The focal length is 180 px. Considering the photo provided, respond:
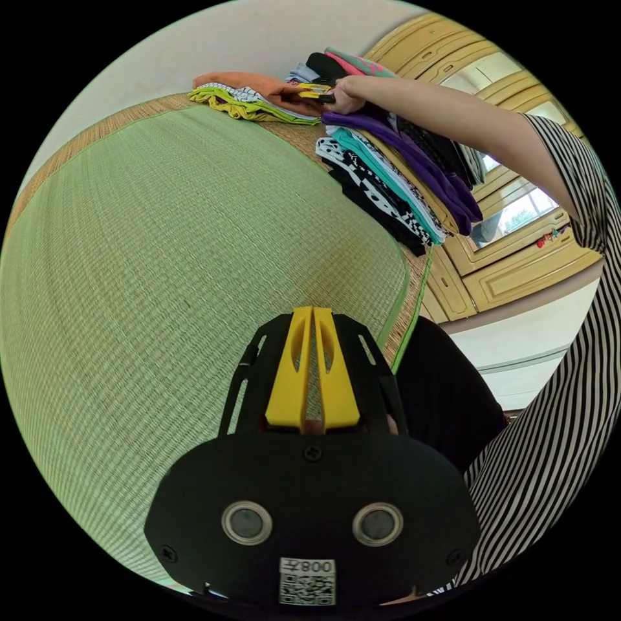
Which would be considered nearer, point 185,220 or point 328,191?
point 185,220

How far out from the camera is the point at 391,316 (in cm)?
28.2

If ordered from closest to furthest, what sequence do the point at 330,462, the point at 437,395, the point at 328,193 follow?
the point at 330,462, the point at 437,395, the point at 328,193

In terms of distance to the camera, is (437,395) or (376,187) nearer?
(437,395)

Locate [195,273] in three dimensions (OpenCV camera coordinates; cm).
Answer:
(-13.0, -4.7, 17.5)

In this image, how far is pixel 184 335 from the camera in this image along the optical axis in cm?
15.5

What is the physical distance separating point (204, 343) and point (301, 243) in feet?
0.590

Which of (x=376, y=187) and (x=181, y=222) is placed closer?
(x=181, y=222)

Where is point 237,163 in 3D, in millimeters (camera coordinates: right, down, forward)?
(-135, -272, 240)

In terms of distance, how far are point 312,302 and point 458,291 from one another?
5.076ft

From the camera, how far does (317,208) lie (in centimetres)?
28.5

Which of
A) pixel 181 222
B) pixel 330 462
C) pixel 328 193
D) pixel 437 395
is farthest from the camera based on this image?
pixel 328 193

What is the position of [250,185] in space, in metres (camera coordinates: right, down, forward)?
(-0.100, -0.209, 0.239)

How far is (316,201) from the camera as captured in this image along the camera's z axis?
290 mm

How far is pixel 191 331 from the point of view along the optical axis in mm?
159

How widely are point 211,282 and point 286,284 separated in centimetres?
9.0

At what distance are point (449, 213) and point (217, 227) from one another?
43.8 centimetres

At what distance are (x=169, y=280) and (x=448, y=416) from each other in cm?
42.9

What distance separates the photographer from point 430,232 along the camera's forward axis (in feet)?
1.115

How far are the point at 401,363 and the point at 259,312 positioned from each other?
0.744 ft

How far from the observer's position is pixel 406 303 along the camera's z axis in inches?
12.31

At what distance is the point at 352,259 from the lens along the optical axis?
0.283 m

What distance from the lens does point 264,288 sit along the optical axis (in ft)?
0.680
